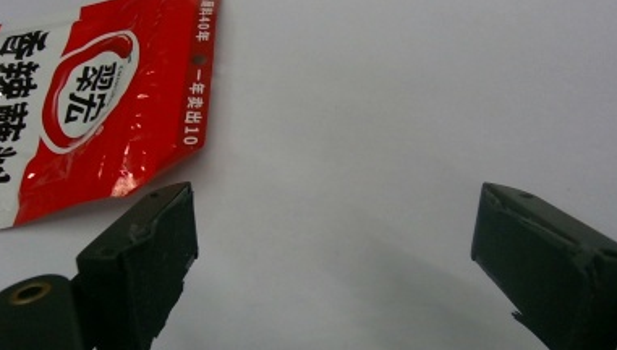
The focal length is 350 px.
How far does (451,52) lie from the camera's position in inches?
7.25

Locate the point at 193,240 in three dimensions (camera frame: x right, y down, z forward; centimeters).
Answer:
(-3.1, 1.7, 9.3)

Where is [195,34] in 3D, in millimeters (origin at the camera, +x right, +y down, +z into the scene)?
(-63, -77, 194)

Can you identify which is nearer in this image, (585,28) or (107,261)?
(107,261)

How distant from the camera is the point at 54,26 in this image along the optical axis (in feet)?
0.75

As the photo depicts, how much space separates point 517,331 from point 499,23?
152 millimetres

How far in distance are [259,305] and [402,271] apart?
6.0cm

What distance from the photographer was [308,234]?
15.3 cm

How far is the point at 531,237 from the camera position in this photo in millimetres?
72

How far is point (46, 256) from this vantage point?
0.16 metres

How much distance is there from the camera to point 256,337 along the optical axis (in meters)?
0.14

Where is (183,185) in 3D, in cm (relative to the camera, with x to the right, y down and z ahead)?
(-3.3, 0.3, 9.2)

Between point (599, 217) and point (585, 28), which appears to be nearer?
point (599, 217)

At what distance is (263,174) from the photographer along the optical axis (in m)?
0.17

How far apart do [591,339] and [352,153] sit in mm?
115

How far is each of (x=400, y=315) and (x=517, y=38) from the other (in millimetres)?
151

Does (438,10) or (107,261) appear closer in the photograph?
(107,261)

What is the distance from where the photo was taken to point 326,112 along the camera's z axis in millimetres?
179

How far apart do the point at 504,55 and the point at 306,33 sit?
105 millimetres

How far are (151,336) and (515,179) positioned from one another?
0.487ft

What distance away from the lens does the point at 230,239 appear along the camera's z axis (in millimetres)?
157

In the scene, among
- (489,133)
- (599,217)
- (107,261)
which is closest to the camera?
(107,261)

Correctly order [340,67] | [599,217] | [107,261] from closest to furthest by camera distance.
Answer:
1. [107,261]
2. [599,217]
3. [340,67]
